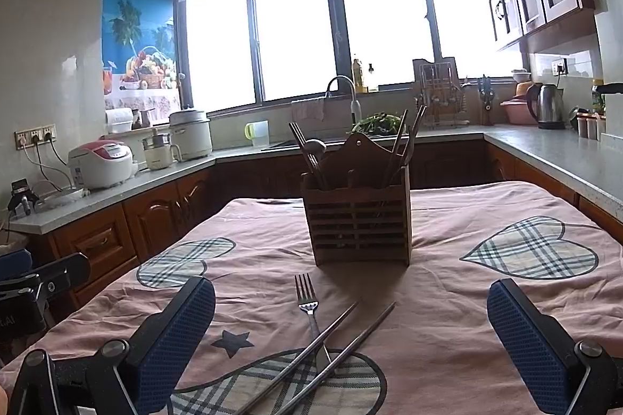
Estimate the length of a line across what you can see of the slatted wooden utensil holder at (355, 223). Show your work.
True size: about 14.6 cm
Edge pixels: (307, 223), (410, 215)
Size in pixels = sqrt((410 - 307)^2 + (223 - 215)^2) = 103 px
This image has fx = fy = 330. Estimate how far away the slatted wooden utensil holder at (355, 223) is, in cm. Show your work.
Depth = focal length * true size / size in pixels = 330 * 14.6 / 103 = 46.8 cm
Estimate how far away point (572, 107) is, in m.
1.370
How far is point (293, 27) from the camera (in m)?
2.247
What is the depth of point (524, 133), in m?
1.279
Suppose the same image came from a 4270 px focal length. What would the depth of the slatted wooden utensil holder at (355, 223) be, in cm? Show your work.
Depth = focal length * true size / size in pixels = 4270 * 14.6 / 103 = 605.3 cm
